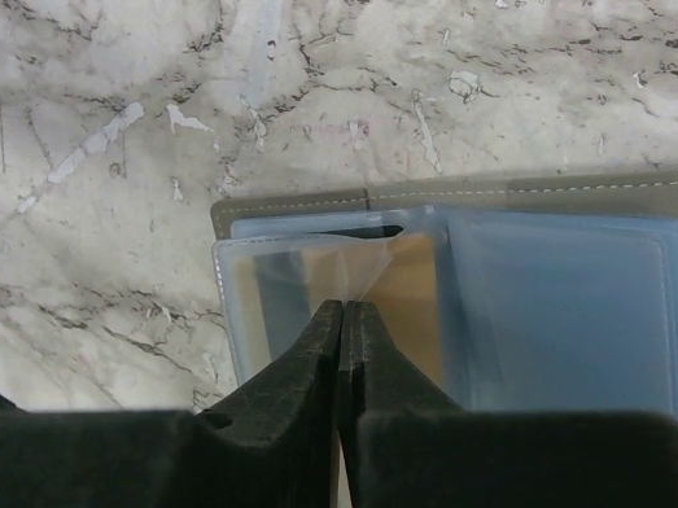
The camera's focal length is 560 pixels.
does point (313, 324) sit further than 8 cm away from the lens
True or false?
True.
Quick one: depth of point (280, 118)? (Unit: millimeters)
175
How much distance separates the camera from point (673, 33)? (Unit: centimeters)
12.1
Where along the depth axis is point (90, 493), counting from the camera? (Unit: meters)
0.032
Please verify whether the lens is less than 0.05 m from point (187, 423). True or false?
True.
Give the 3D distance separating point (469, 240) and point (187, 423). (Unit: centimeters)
12.1
